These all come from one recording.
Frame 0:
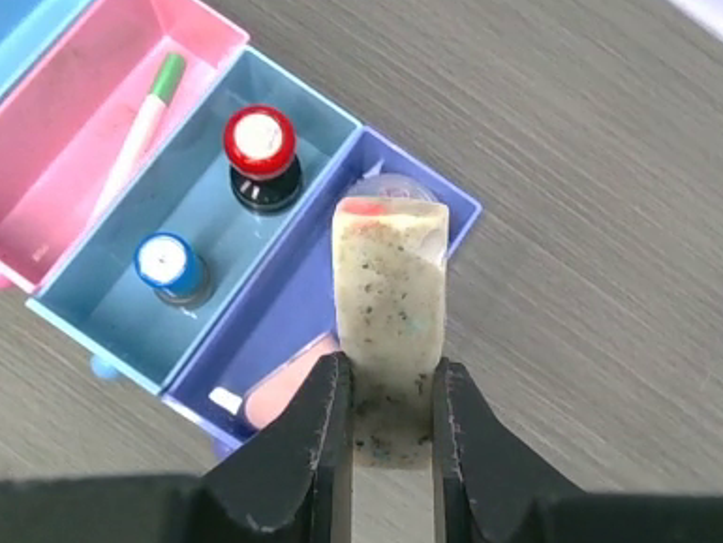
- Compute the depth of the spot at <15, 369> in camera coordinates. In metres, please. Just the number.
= 0.414
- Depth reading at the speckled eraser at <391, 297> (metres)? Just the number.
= 0.130
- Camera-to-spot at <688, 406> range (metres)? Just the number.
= 0.429
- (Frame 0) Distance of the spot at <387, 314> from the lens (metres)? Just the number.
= 0.131
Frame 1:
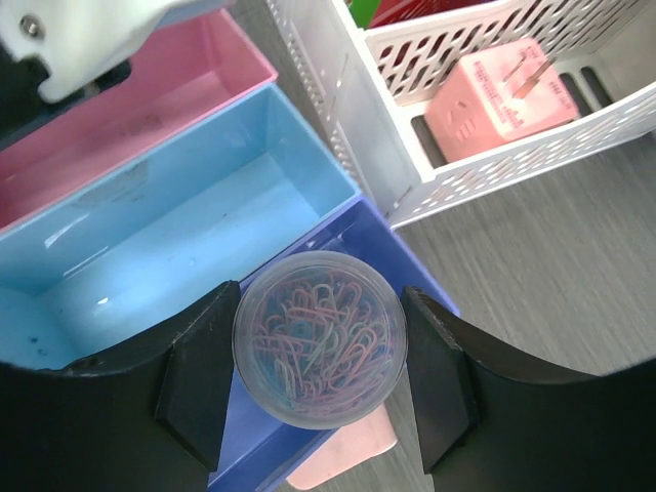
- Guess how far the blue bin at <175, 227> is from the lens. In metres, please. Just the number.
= 0.248
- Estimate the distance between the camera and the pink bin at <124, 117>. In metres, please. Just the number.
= 0.257
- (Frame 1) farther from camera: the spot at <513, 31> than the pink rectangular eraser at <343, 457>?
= yes
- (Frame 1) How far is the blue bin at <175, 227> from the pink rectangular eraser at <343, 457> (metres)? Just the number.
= 0.163
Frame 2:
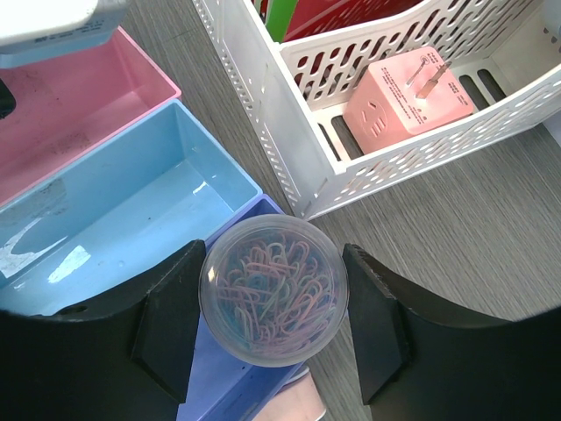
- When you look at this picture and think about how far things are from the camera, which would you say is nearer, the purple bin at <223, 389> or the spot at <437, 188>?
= purple bin at <223, 389>
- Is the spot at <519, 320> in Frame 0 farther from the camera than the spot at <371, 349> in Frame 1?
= yes
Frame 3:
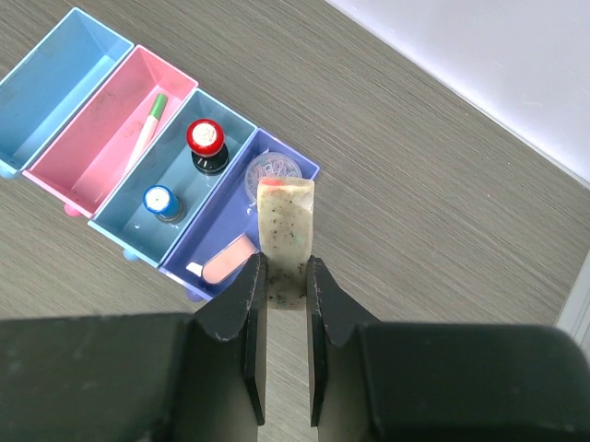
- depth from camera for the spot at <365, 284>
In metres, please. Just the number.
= 0.423
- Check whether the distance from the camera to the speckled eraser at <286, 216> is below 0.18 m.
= yes
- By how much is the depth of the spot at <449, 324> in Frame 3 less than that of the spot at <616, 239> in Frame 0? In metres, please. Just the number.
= 0.415
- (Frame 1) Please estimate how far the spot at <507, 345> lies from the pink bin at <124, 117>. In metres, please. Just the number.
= 0.262
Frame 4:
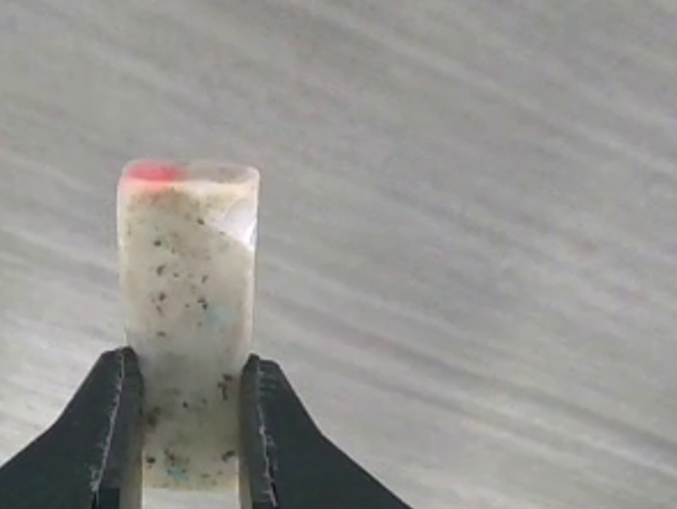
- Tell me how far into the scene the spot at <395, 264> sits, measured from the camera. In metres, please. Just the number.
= 0.278
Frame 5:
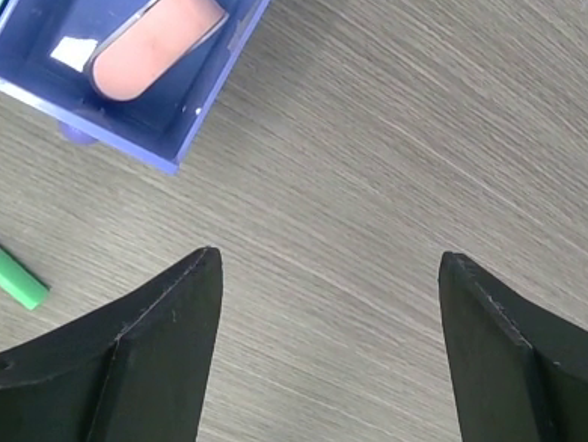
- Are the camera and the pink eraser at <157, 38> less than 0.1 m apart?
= no
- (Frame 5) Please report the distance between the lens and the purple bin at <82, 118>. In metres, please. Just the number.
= 0.208
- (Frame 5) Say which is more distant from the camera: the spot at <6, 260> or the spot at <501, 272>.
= spot at <501, 272>
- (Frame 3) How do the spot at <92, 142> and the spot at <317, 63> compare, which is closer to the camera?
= spot at <92, 142>
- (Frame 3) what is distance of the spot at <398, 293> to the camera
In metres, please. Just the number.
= 0.426
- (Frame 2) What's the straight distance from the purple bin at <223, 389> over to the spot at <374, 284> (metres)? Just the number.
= 0.158
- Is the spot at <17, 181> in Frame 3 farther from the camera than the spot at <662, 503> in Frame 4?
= yes
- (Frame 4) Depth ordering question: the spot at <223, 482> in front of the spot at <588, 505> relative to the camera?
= yes
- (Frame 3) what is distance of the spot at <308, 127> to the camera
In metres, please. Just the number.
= 0.448
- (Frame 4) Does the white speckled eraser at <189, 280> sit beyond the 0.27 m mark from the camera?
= no
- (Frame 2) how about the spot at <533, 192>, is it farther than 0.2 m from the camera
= yes
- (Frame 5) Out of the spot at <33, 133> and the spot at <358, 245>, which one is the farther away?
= spot at <358, 245>
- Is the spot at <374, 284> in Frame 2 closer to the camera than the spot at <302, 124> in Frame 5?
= yes
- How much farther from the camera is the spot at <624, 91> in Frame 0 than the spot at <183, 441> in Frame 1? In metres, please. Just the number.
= 0.385
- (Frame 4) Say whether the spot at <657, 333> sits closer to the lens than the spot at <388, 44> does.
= no
